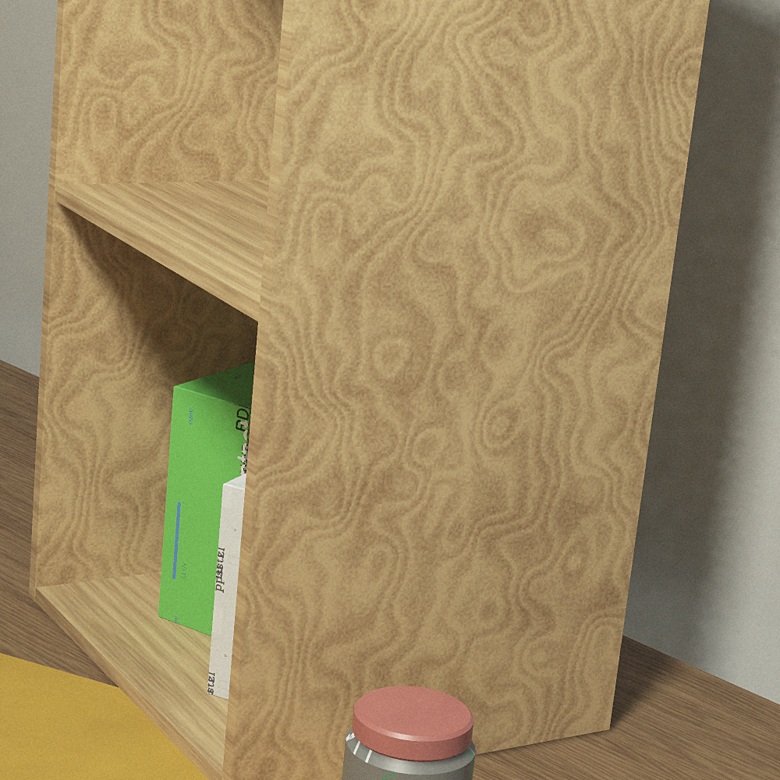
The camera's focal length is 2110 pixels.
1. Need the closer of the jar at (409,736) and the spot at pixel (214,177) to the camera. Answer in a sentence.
The jar at (409,736) is nearer.
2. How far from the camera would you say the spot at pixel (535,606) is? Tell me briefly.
About 134 centimeters.
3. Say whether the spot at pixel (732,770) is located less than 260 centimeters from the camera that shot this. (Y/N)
Y
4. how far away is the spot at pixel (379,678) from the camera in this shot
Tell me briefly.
Maybe 129 centimeters.
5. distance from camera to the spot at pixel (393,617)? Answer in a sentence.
It's 128 centimeters away.
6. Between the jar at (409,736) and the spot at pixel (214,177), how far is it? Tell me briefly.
About 52 centimeters.
